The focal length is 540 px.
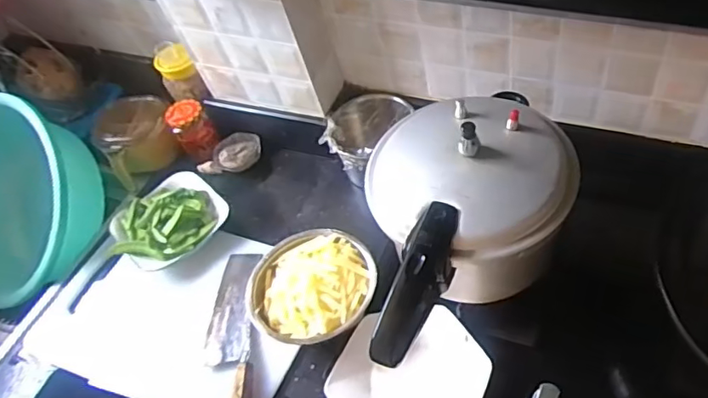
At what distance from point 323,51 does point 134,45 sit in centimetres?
52.0

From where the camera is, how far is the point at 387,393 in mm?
753

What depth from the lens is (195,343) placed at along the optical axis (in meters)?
0.874

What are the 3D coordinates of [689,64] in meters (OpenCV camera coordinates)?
(0.466, -0.188, 0.682)

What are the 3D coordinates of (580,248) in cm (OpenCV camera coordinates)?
(33.7, 7.3, 74.6)

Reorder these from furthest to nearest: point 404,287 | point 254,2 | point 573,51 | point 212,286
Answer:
point 212,286 → point 254,2 → point 573,51 → point 404,287

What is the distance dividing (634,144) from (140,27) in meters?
0.987

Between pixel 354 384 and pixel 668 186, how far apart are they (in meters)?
0.536

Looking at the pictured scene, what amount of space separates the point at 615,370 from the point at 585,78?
0.439 meters

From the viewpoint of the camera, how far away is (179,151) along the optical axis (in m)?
1.126

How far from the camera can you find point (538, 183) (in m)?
0.613

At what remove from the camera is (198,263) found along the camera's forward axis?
970 mm

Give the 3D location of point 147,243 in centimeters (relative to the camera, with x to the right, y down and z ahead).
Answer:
(-33.6, 7.9, 98.5)

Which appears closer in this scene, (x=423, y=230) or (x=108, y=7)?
(x=423, y=230)

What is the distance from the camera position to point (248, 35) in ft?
3.070

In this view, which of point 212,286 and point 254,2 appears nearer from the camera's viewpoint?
point 254,2

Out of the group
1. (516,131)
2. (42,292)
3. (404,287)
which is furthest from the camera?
(42,292)

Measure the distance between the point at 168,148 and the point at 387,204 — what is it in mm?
611

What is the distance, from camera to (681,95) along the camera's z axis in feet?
2.375

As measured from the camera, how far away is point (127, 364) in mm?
955

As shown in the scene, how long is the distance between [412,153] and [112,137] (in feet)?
2.232

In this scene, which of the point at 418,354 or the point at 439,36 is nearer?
the point at 418,354

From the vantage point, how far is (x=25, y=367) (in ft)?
3.218
